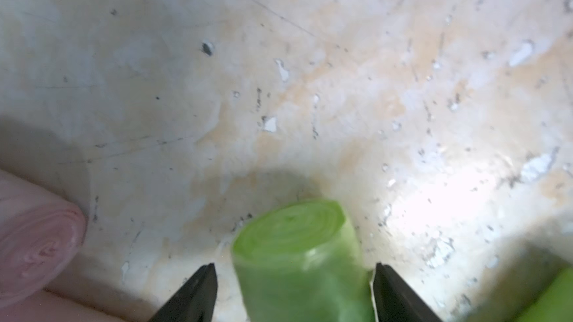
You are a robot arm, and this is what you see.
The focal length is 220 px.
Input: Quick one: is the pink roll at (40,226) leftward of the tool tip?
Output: yes
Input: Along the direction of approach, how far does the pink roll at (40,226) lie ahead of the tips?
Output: 1.7 centimeters
